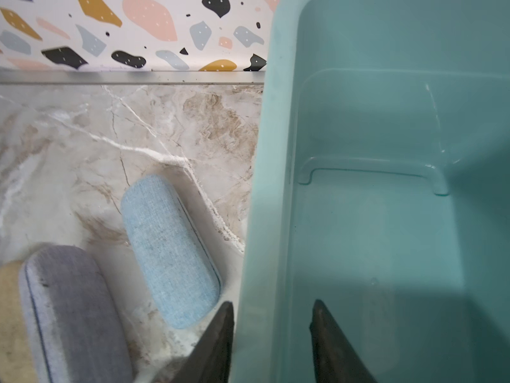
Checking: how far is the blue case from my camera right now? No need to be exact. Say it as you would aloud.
twenty-one centimetres

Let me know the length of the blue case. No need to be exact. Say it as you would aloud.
fifteen centimetres

